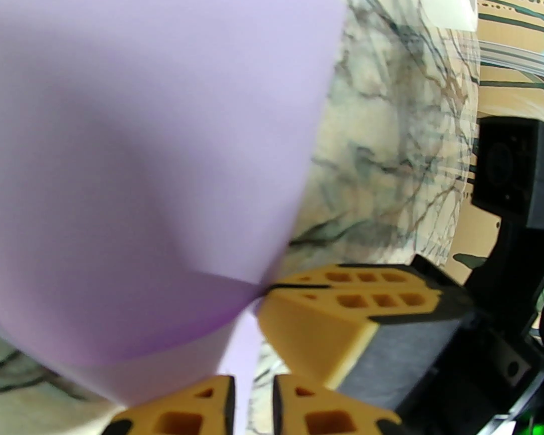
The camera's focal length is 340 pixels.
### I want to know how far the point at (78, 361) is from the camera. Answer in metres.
About 0.066 metres.

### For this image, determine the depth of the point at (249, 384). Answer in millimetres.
The camera is 133 millimetres from the point at (249, 384).

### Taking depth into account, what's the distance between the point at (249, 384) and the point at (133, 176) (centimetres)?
About 10.7 centimetres.

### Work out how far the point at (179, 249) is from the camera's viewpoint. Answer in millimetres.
82 millimetres.

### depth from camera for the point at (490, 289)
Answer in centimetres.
12.4 centimetres, roughly.

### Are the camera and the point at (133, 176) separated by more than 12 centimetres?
no

